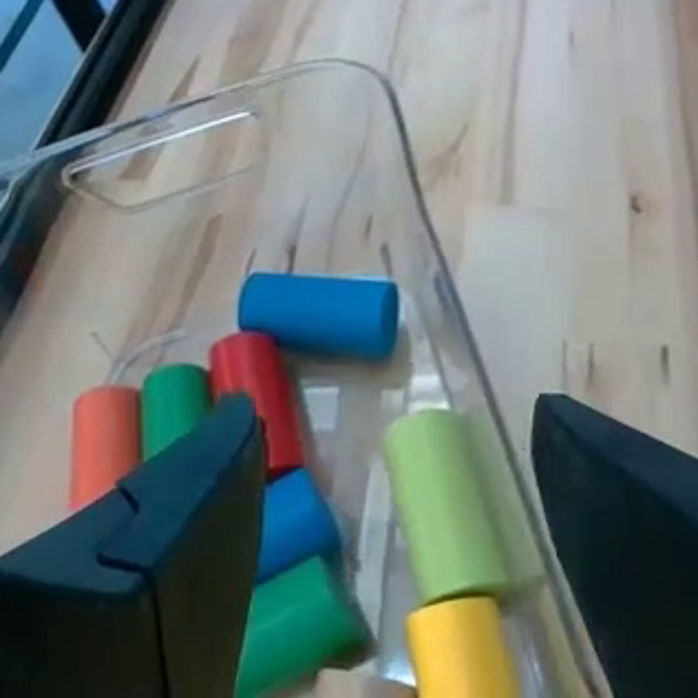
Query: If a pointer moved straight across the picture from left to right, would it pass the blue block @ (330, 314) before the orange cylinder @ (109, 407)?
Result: no
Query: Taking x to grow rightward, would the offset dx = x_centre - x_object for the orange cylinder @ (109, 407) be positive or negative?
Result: positive
